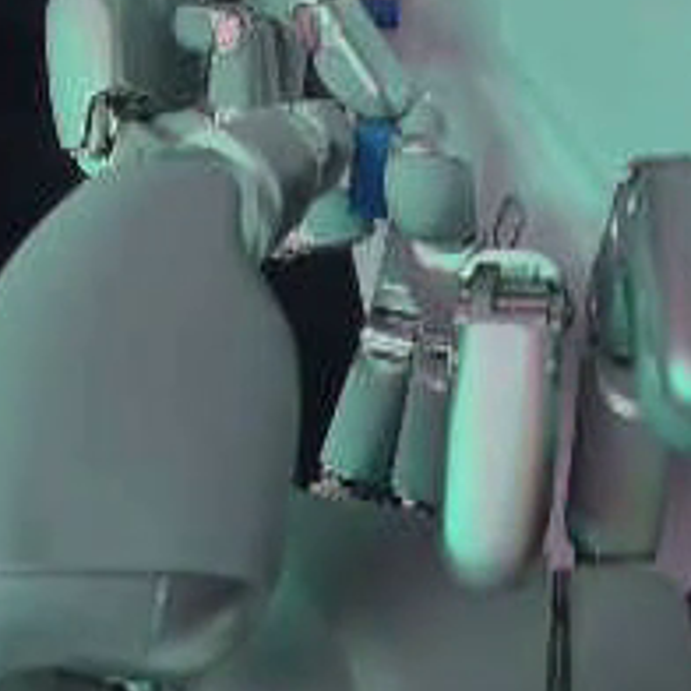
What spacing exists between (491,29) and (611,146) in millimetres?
84

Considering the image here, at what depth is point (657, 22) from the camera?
0.096 meters

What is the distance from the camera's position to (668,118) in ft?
0.325

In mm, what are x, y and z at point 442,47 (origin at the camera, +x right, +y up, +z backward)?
(52, 120, -221)

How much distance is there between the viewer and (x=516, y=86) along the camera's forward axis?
0.164 m

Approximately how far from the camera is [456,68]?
21.0 cm

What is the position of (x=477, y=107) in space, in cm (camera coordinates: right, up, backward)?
(6.0, 8.2, -19.5)

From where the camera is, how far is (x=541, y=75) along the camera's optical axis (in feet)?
0.487

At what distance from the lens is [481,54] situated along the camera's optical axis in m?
0.187

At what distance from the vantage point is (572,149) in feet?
0.453

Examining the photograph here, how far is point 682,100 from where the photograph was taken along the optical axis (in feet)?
0.308

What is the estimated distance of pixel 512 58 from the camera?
165mm

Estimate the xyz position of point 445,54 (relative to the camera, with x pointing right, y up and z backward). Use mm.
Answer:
(53, 115, -218)
